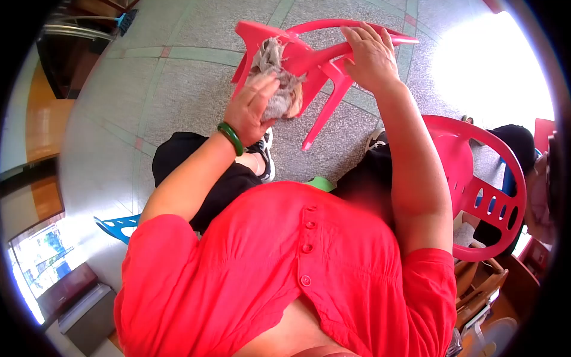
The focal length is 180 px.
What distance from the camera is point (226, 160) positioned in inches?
13.32

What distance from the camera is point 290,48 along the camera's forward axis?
29.6 centimetres

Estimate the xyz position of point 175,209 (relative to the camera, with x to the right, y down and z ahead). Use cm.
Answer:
(-17.9, 5.1, 26.0)

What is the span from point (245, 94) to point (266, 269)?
27.5 cm

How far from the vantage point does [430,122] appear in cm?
47.6

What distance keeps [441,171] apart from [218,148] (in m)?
0.374

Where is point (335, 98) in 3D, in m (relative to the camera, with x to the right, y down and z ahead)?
(0.145, -0.229, 0.479)

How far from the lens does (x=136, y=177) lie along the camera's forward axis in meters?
0.915

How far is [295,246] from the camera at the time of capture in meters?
0.206

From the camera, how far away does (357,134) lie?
0.712 meters

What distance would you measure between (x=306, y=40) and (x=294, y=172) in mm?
603

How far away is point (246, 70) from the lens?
0.341m

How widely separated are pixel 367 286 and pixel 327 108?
1.515 feet

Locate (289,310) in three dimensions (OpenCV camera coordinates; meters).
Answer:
(0.005, 0.142, 0.161)

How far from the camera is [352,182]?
0.407m

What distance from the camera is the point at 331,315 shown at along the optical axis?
148 millimetres

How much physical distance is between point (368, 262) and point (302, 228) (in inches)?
3.79
